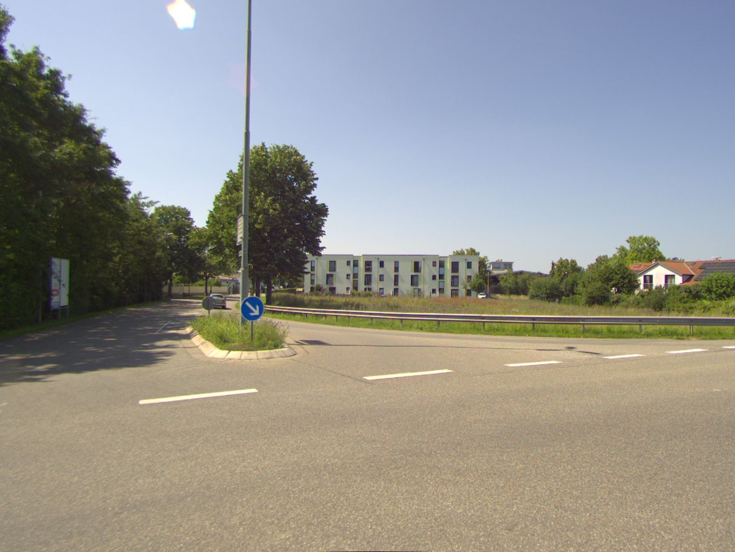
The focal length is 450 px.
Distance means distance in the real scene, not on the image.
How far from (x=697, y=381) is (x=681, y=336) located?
9.15 metres

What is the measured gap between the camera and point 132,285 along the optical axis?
47.3 metres

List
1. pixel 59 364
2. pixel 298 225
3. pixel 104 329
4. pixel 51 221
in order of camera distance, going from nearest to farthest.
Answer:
pixel 59 364
pixel 104 329
pixel 51 221
pixel 298 225

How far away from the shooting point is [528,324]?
17.8m

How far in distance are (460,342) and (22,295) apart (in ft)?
62.5

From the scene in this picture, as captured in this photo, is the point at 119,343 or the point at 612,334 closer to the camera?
the point at 119,343

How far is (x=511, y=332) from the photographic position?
54.0ft

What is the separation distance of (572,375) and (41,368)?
9.79 m

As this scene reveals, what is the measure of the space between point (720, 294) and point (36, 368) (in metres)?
61.7

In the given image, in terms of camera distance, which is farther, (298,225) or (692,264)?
(692,264)

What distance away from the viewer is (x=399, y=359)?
9438 millimetres

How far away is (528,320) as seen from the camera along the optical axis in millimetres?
17750

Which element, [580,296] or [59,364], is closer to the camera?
[59,364]

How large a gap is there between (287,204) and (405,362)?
30.1 metres

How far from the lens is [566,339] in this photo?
45.8 ft

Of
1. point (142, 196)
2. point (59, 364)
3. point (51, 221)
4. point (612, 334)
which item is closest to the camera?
point (59, 364)

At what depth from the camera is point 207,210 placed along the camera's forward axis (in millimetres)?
38989

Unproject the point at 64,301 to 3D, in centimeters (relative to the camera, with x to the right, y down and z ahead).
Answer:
(-1684, 137, 2560)

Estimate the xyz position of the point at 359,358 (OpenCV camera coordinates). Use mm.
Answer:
(-176, 1683, 9620)

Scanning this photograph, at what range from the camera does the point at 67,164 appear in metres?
19.2

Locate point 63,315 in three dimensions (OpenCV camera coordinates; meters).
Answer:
(-16.49, 2.07, 25.00)

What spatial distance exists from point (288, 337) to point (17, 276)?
13917 mm

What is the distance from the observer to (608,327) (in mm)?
16755
